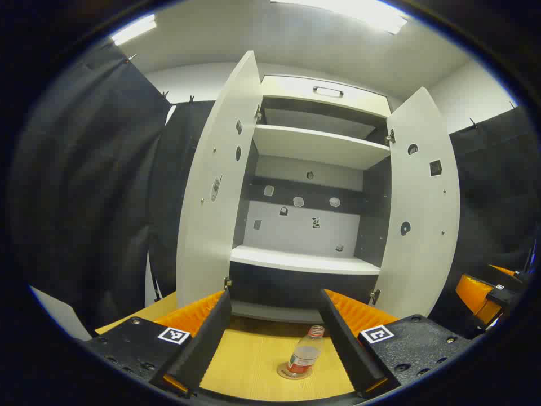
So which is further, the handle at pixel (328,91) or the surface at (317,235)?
the surface at (317,235)

